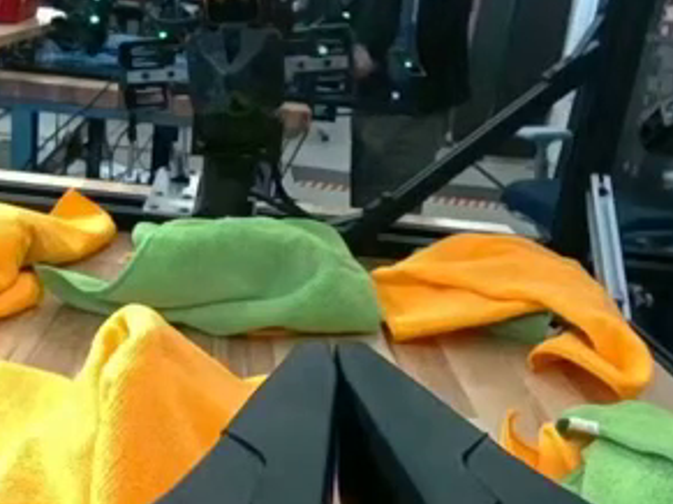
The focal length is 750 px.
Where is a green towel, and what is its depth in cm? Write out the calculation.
Pixel: (253, 273)
Edge pixels: (40, 279), (366, 274)
Apparent size = sqrt((366 - 40)^2 + (279 - 274)^2) = 326 px
Physical size ≈ 25.7 cm
Depth = focal length * physical size / apparent size = 750 * 25.7 / 326 = 59.1 cm
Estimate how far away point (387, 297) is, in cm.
64.4
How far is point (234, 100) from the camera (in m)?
0.558
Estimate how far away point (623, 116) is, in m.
0.739
